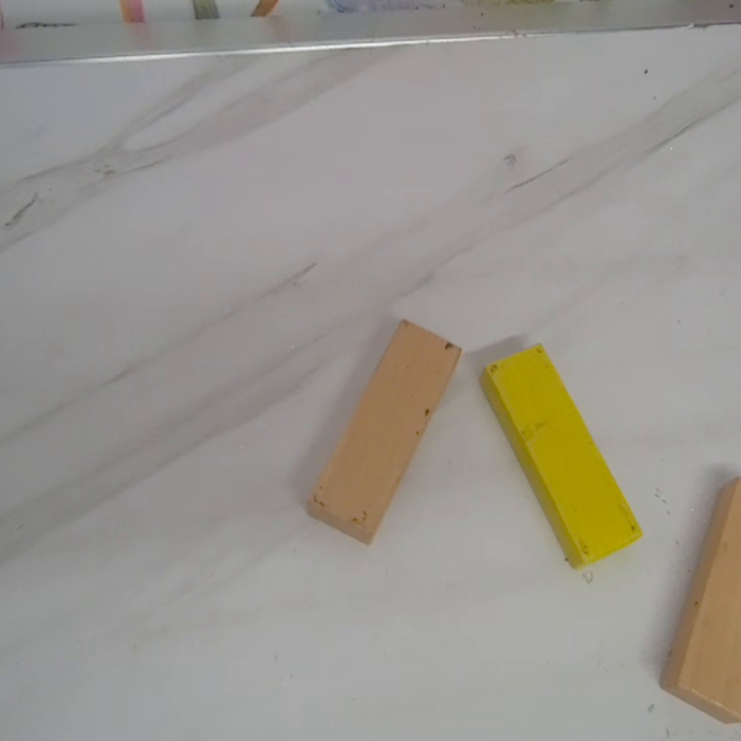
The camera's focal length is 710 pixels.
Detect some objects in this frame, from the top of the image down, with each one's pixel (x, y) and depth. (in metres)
1. wooden block: [366, 468]; 0.284 m
2. yellow block: [577, 491]; 0.289 m

